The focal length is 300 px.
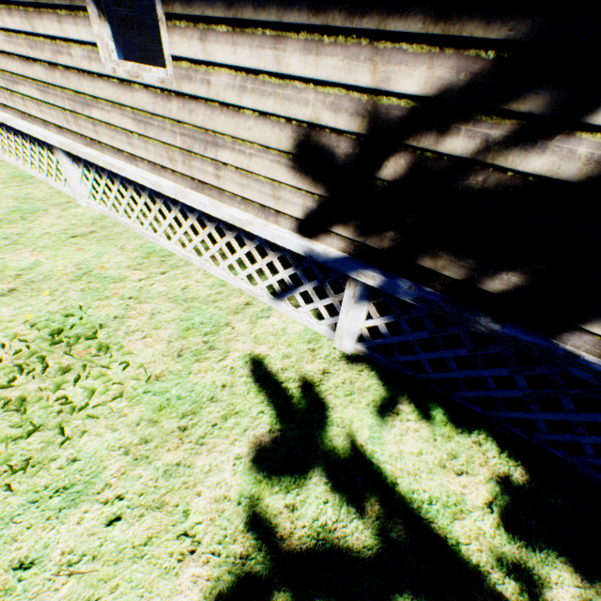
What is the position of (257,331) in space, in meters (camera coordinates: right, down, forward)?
(-0.45, 0.33, 3.18)

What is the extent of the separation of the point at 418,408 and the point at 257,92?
2.83 metres

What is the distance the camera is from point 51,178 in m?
5.43

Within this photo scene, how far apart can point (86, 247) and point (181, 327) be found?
2.17 meters

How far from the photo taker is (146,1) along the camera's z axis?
4508 millimetres

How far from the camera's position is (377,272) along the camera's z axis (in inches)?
89.4

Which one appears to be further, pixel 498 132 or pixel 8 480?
pixel 8 480

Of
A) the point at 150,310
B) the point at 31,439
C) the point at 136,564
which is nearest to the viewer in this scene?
the point at 136,564

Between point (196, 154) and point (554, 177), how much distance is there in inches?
107

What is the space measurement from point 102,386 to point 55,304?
143 cm

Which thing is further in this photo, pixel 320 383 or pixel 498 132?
pixel 320 383

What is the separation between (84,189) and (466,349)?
5802mm

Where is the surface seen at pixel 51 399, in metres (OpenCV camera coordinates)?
(-2.04, 0.81, 2.46)

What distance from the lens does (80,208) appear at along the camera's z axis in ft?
16.1

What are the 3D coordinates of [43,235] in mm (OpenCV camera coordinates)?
(-3632, -923, 4250)

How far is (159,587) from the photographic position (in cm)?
168

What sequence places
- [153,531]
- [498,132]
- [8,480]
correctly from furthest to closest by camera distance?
[8,480] → [153,531] → [498,132]

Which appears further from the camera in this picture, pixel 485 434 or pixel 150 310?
pixel 150 310

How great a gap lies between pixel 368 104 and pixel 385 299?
4.62 ft

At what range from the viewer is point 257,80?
210cm

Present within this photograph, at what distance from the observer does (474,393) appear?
2.51 meters

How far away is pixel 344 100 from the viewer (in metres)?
1.85

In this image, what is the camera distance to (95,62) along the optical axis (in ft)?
9.80
